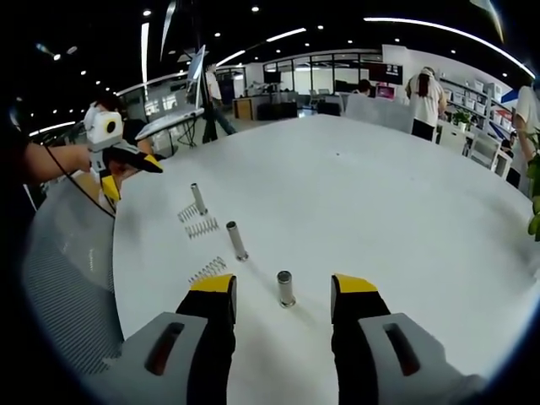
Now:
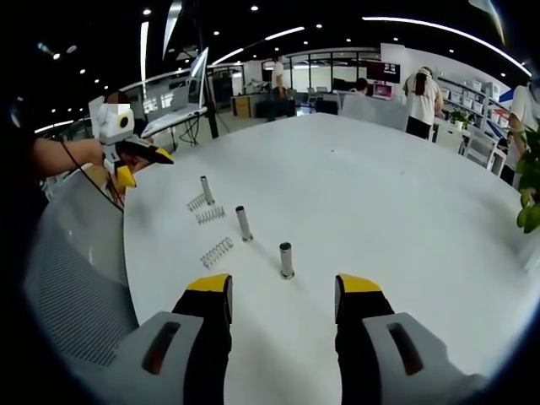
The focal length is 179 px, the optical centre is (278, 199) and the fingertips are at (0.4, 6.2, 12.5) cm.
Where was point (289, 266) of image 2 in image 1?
[290, 294]
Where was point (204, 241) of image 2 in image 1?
[194, 258]
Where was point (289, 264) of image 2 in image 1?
[290, 292]
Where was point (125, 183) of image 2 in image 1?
[110, 194]
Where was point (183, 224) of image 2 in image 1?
[173, 236]
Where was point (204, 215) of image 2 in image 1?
[195, 228]
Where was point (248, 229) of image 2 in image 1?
[242, 246]
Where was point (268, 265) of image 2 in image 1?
[265, 289]
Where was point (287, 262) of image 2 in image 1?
[287, 291]
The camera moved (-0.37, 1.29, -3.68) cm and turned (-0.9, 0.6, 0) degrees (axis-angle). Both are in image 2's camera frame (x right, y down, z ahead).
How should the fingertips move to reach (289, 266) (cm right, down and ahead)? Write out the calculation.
Same point in image 1: (290, 294)
Lens distortion: too large to triangulate
Estimated depth ≈ 18.8 cm
Right of the camera ≈ 1.2 cm
Down from the camera ≈ 7.4 cm
Offset = (right, down, depth) - fingertips = (1.2, 7.4, 18.8) - (0.4, 6.2, 12.5) = (0.8, 1.2, 6.3) cm
Between the fingers? no
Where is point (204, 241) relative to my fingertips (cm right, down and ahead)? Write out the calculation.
Same point in image 1: (194, 258)
Lens distortion: too large to triangulate
Estimated depth ≈ 25.5 cm
Right of the camera ≈ -11.4 cm
Down from the camera ≈ 6.6 cm
Offset = (right, down, depth) - fingertips = (-11.4, 6.6, 25.5) - (0.4, 6.2, 12.5) = (-11.8, 0.4, 13.0) cm
Between the fingers? no
